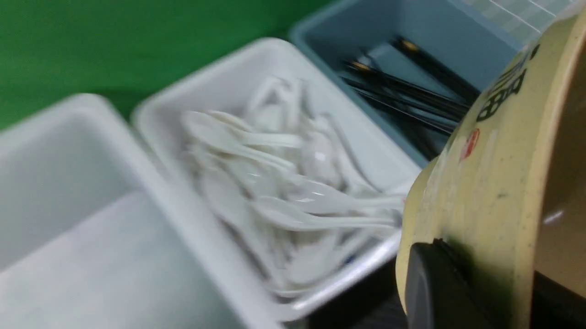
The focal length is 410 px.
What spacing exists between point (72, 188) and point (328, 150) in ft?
1.074

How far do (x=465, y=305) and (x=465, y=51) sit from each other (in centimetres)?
61.4

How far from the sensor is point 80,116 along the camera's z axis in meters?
0.478

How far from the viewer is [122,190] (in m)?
0.572

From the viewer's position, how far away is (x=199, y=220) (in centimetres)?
39.1

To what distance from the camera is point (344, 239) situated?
464 mm

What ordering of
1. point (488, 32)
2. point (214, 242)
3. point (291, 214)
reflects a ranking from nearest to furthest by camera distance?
1. point (214, 242)
2. point (291, 214)
3. point (488, 32)

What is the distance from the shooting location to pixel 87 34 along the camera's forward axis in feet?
1.604

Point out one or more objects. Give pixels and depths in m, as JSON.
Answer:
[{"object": "white box", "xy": [219, 73], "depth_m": 0.555}]

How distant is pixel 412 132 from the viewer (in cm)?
59.0

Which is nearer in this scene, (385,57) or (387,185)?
(387,185)

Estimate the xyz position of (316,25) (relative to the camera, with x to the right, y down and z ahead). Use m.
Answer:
(0.031, -0.208, 0.597)

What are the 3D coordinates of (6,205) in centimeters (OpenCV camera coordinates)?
(-33.9, 4.3, 48.6)

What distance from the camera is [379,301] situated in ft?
1.538

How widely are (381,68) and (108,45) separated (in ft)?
1.300

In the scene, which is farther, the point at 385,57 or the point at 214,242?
the point at 385,57

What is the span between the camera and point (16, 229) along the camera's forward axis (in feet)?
1.675

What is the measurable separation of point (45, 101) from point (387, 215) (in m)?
0.431
